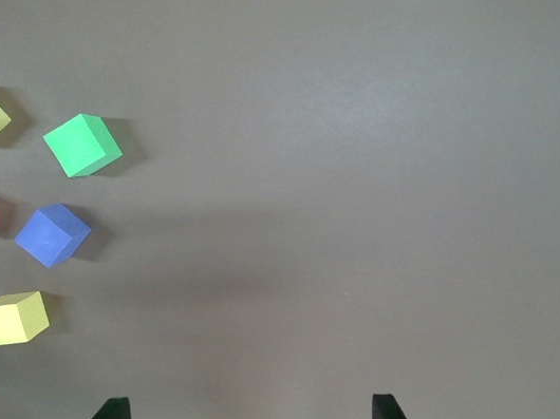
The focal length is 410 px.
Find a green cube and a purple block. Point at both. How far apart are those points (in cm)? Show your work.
Green cube: pixel (82, 146), depth: about 52.9 cm
Purple block: pixel (52, 234), depth: about 55.8 cm
Gap across the image: about 12.7 cm
Depth gap = 55.8 - 52.9 = 2.9 cm
Straight-line distance = sqrt(gap across the image^2 + depth gap^2) = sqrt(12.7^2 + 2.9^2) = 13.0 cm
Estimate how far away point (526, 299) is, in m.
0.629
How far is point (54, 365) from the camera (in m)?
0.674
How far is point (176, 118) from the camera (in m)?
0.575
